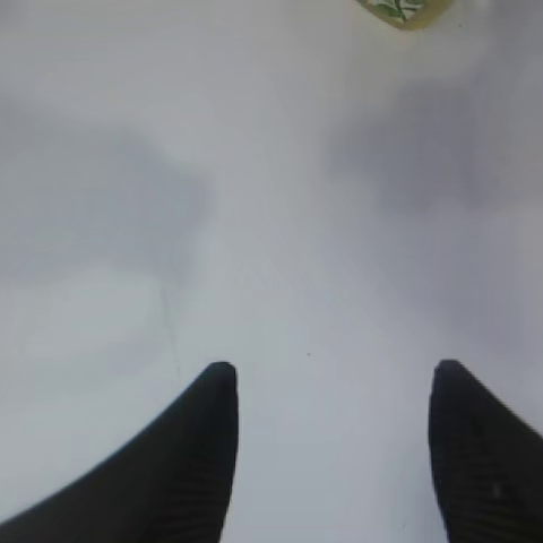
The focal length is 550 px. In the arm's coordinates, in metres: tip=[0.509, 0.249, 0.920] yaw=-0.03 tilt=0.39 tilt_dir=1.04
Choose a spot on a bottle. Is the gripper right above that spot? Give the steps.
Bottle: pixel (406, 22)
Going straight down, the gripper lands at: (273, 313)
Error right in the image ≈ 0.055 m
Error up in the image ≈ 0.128 m
Image right, in the arm's axes = (cos(yaw), sin(yaw)) = (cos(-0.03), sin(-0.03)) = (1.000, -0.030)
Image up, in the arm's axes = (-sin(yaw), cos(yaw)) = (0.030, 1.000)
Move = error right × image right + error up × image up = 0.055 × (1.000, -0.030) + 0.128 × (0.030, 1.000) = (0.059, 0.126) m
Target = tip + move = (0.509, 0.249) + (0.059, 0.126) = (0.568, 0.375) m
Length of the move = √(0.059² + 0.126²) = 0.139 m
Lined up (within 0.02 m)? 0.139 ≥ 0.02, so no
